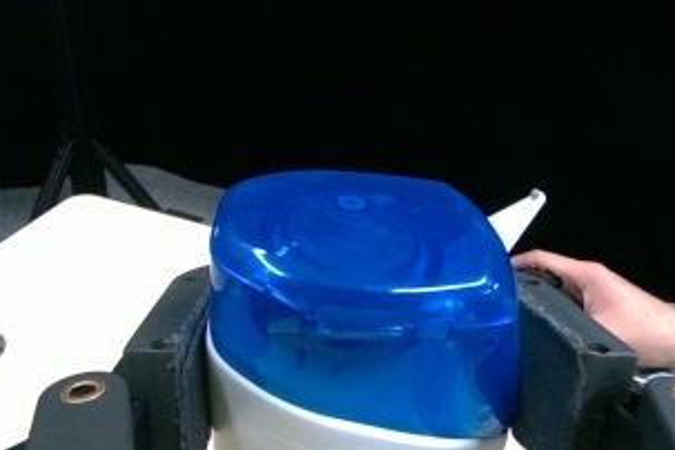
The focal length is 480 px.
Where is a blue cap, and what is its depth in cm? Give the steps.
Position in the image: (366, 306)
Endpoints: (213, 287), (514, 315)
Size in the image = √((514 - 213)² + (315 - 287)²) = 302 px
Real size ≈ 4.7 cm
Distance from the camera = focal length × real size / size in the image = 480 × 4.7 / 302 = 7.5 cm
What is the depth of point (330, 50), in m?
1.120
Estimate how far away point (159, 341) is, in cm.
7.2
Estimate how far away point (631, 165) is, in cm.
104.8
